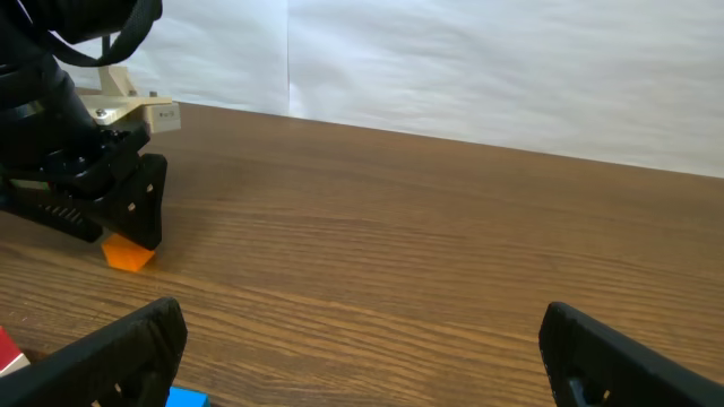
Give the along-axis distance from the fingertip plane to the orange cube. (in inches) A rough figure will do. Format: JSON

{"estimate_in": 7}

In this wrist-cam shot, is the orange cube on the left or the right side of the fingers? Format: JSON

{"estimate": "left"}

